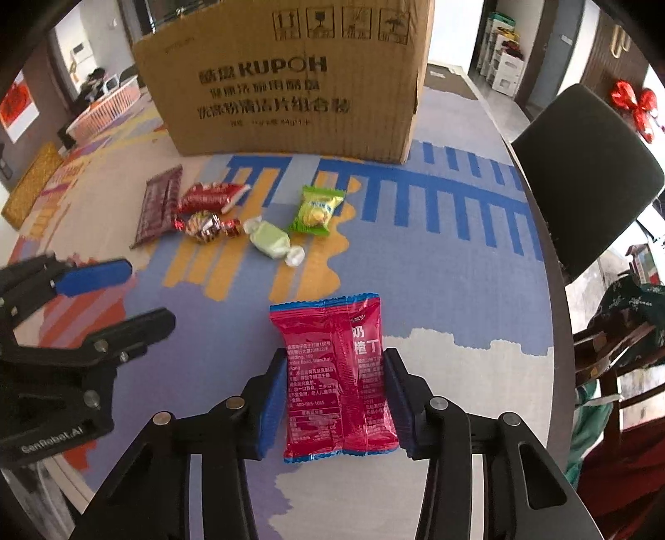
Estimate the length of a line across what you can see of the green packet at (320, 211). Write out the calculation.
Actual span ≈ 2.2 cm
Endpoints: (300, 205), (332, 215)
Span in the image = √((332 − 300)² + (215 − 205)²) = 34 px
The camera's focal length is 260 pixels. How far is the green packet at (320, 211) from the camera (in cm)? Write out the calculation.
Depth = focal length × actual span ÷ span in the image = 260 × 2.2 ÷ 34 = 16.8 cm
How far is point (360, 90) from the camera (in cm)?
13.5
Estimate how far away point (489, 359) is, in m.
0.129
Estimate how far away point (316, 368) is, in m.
0.109
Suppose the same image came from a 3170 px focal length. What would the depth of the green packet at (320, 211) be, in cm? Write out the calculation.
Depth = focal length × actual span ÷ span in the image = 3170 × 2.2 ÷ 34 = 205.1 cm
